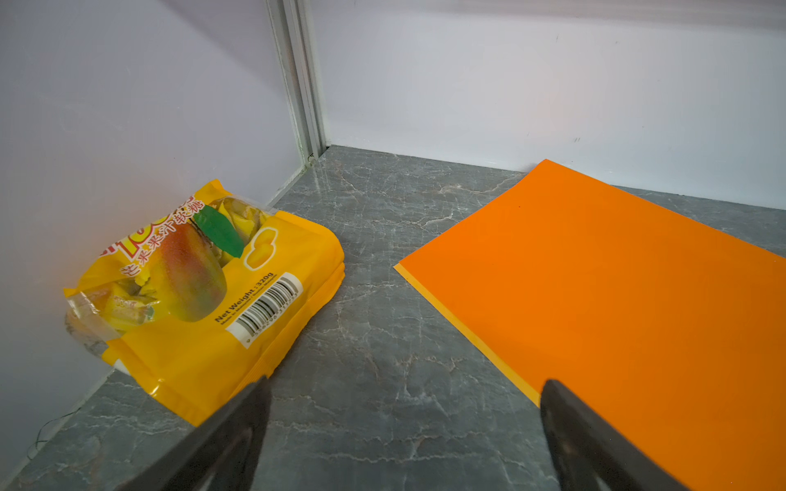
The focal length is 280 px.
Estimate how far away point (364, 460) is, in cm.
16.4
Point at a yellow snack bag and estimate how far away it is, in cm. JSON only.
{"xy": [200, 295], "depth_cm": 18.3}
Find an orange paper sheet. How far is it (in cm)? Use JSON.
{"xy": [599, 293], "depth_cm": 24.5}
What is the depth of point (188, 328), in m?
0.162
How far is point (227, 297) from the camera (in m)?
0.181
